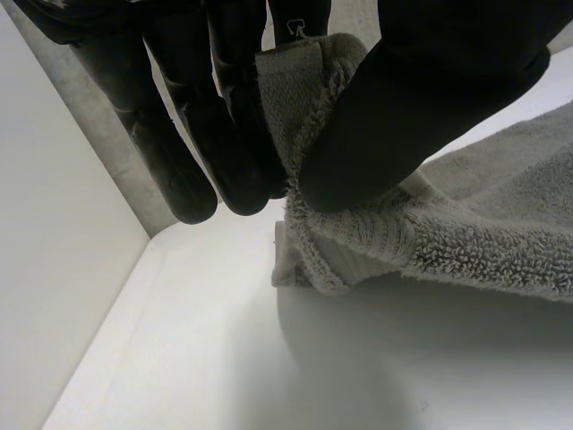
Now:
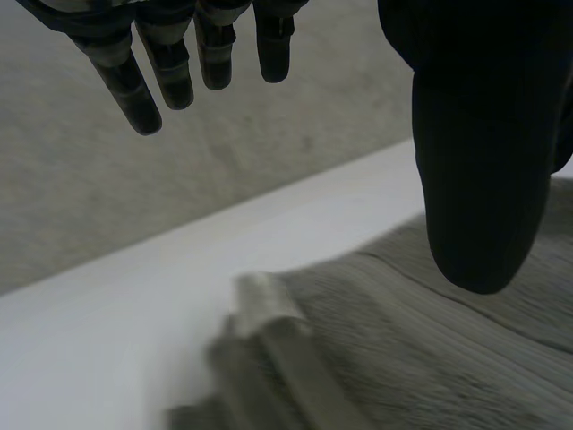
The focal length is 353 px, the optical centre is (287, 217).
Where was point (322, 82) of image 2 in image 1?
out of view
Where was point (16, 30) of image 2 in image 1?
out of view
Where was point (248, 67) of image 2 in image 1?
out of view
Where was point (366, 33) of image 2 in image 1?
out of view
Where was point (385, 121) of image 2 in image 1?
out of view
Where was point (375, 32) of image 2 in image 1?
out of view
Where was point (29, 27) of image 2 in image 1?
out of view
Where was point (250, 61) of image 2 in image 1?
out of view
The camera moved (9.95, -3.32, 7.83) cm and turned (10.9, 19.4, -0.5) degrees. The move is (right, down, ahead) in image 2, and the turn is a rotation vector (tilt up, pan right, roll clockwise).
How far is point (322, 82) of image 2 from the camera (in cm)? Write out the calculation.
In image 1: out of view, so can't triangulate
Depth by eye ≈ 73.7 cm
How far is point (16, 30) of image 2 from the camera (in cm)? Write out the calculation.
In image 1: out of view, so can't triangulate
Depth by eye ≈ 50.8 cm
